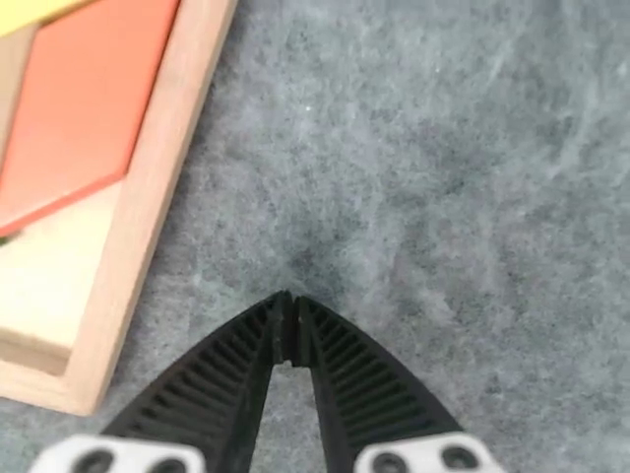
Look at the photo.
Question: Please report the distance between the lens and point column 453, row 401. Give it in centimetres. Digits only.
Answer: 13.3

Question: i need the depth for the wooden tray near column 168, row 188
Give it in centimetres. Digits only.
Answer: 11.1

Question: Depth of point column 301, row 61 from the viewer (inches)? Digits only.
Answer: 4.4

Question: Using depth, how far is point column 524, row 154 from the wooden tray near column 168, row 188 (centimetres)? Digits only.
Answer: 9.4

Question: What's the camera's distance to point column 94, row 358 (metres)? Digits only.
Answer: 0.114

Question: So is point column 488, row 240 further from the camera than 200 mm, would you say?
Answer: nope

